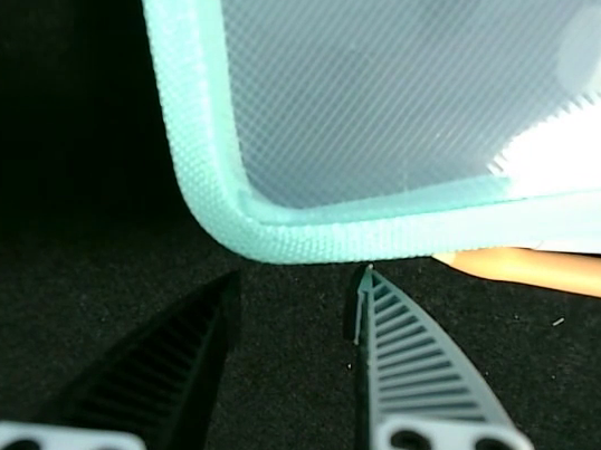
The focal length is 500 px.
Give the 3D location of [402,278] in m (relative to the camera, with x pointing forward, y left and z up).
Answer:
(0.162, -0.033, -0.017)

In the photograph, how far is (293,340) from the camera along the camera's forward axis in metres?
0.17

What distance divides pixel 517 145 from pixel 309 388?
0.344 ft

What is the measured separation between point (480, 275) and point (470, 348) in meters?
0.03

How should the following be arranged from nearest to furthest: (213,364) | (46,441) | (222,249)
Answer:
(46,441)
(213,364)
(222,249)

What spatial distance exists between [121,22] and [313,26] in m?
0.05

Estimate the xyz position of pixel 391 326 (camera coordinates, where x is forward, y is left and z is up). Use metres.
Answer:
(0.108, -0.019, -0.021)

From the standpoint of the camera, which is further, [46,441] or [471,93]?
[471,93]

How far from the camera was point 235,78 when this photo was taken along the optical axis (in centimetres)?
13.5

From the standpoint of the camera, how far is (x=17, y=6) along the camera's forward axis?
0.13 metres

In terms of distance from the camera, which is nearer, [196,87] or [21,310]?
[196,87]

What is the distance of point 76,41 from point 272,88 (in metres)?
0.05

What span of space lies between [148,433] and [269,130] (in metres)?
0.09

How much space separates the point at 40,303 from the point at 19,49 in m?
0.08

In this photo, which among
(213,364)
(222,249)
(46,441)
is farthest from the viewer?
(222,249)

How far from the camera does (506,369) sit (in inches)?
6.93

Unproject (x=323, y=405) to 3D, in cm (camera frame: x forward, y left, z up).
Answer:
(18.3, -0.8, -6.5)

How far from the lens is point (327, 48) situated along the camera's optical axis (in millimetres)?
133

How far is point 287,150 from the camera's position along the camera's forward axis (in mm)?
143

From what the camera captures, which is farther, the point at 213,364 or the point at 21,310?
the point at 21,310

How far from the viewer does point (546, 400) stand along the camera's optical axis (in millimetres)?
181

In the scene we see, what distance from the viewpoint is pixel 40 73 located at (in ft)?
0.45

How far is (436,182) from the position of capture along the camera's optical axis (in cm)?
14.6
